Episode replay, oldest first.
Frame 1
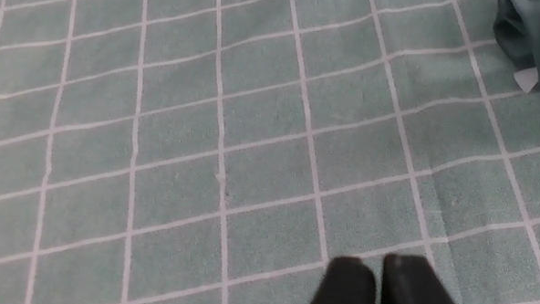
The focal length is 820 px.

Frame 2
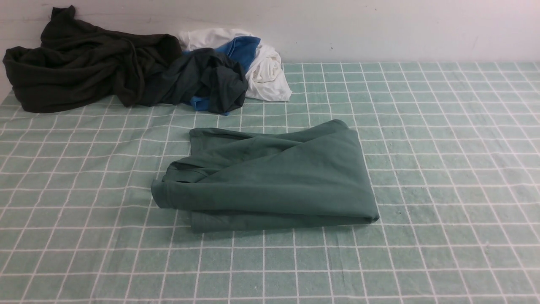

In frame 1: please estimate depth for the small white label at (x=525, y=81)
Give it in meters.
0.406 m
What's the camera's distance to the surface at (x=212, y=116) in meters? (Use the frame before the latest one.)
0.459 m
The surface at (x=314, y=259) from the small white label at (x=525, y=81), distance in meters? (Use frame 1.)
0.140 m
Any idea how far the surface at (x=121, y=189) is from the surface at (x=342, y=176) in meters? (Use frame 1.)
0.117 m
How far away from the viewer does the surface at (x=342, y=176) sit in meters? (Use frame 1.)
0.413 m
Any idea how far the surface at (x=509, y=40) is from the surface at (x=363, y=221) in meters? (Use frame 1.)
0.133 m
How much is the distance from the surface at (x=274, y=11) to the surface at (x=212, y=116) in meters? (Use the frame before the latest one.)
0.084 m
